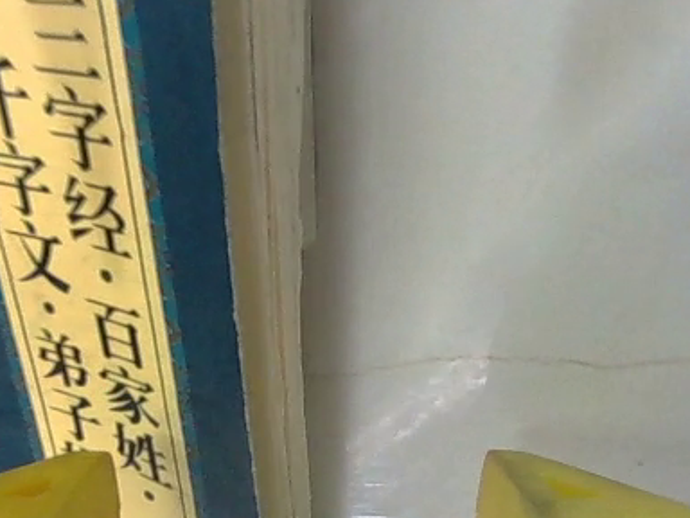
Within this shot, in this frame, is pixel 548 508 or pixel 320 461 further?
pixel 320 461

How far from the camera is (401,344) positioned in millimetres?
109

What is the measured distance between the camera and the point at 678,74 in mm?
84

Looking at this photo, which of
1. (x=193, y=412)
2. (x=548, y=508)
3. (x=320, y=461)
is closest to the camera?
(x=548, y=508)

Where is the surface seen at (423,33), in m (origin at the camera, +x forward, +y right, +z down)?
(0.088, 0.010, -0.028)

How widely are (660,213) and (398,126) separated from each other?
0.035 meters

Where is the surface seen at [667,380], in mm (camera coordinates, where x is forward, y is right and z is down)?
(102, 45, 17)

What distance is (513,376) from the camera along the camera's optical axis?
4.22 inches

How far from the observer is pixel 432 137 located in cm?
9.4

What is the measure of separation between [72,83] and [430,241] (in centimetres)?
5.1

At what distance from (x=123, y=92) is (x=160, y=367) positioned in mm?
38

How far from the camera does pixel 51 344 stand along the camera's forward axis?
10.0 cm

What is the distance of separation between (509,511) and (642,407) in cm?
3.2

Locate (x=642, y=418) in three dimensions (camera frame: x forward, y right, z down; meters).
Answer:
(0.106, 0.043, 0.023)

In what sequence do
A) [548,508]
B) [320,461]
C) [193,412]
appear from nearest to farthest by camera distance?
[548,508] < [193,412] < [320,461]

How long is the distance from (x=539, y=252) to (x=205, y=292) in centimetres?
4.5

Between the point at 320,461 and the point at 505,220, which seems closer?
the point at 505,220

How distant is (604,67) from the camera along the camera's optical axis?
0.085m

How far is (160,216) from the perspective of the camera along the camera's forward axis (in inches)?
3.27

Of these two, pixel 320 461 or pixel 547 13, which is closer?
pixel 547 13

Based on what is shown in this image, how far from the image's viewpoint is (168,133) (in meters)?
0.077

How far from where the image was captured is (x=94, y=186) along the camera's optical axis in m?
0.084
